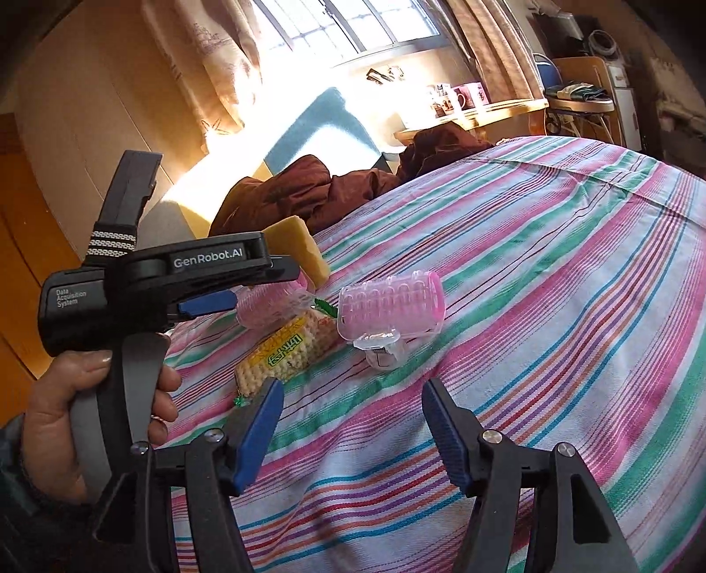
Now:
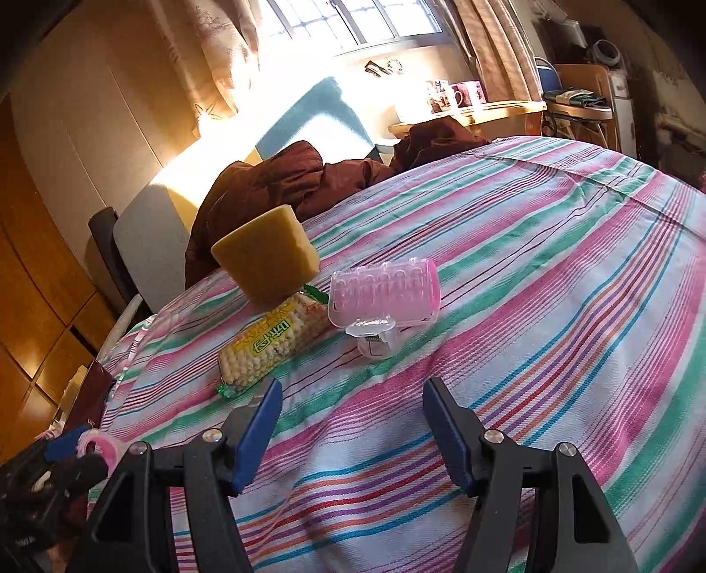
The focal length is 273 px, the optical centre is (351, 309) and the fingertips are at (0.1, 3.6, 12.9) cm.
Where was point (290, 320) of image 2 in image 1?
[303, 334]
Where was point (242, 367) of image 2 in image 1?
[258, 380]
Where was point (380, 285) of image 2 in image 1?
[385, 299]
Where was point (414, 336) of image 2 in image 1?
[419, 347]
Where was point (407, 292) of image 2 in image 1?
[411, 305]
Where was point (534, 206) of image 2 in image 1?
[537, 209]
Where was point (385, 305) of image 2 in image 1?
[390, 318]
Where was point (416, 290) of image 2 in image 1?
[419, 303]
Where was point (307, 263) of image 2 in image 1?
[317, 277]
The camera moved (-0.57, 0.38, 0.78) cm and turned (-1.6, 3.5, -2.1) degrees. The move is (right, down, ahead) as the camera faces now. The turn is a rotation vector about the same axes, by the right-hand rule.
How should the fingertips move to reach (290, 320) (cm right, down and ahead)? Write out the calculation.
Match in image 1: (303, 334)
Lens distortion: small
Without the rotation = (303, 334) rotated by (1.6, -3.5, 2.1) degrees = (285, 324)
Parallax in x = 285 - 290 = -5 px, too small to triangulate
Estimated depth ≈ 19.0 cm
Right of the camera = (x - centre x) × depth / focal length = (290 - 351) × 19.0 / 273 = -4.2 cm
Down from the camera = (y - centre y) × depth / focal length = (320 - 309) × 19.0 / 273 = 0.8 cm
Offset = (right, down, depth) - fingertips = (-4.2, 0.8, 19.0) - (0.1, 3.6, 12.9) = (-4.3, -2.8, 6.1) cm
Would the fingertips close on that exact spot? no
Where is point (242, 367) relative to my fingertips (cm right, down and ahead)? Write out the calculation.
Match in image 1: (258, 380)
Lens distortion: small
Without the rotation = (258, 380) rotated by (1.6, -3.5, 2.1) degrees = (237, 370)
Parallax in x = 237 - 242 = -5 px, too small to triangulate
Estimated depth ≈ 17.4 cm
Right of the camera ≈ -7.5 cm
Down from the camera ≈ 4.0 cm
Offset = (right, down, depth) - fingertips = (-7.5, 4.0, 17.4) - (0.1, 3.6, 12.9) = (-7.6, 0.4, 4.5) cm
Would the fingertips close on that exact spot? no
